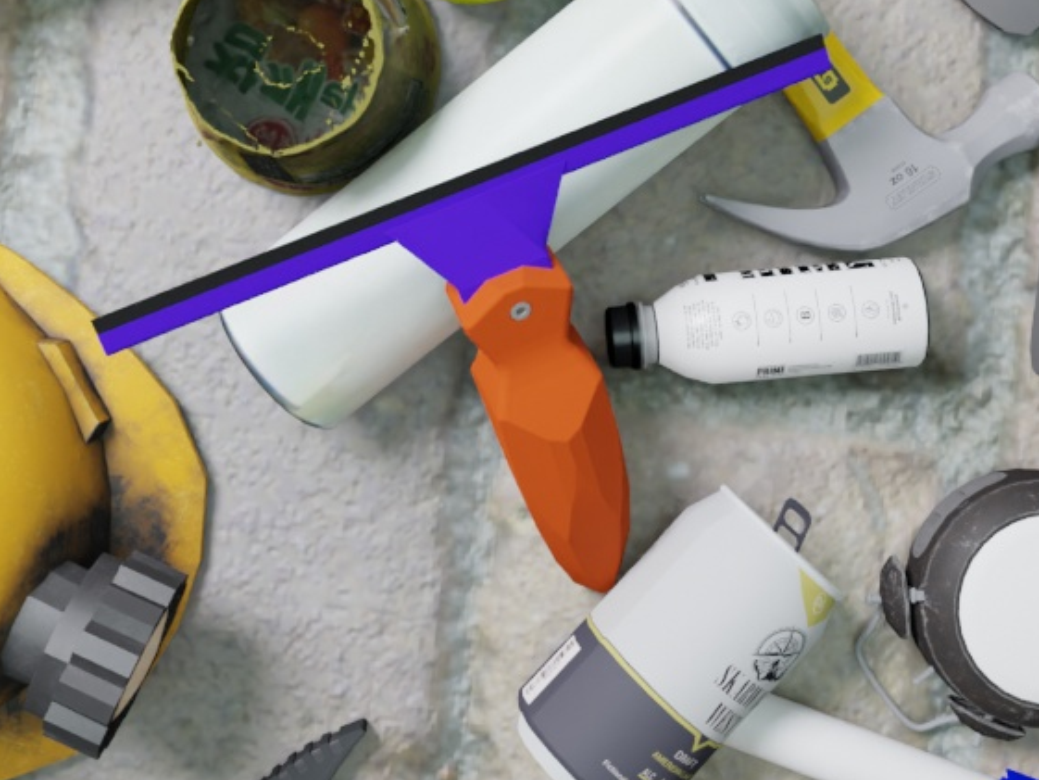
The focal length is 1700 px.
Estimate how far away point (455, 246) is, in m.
0.55
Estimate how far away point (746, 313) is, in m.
0.60
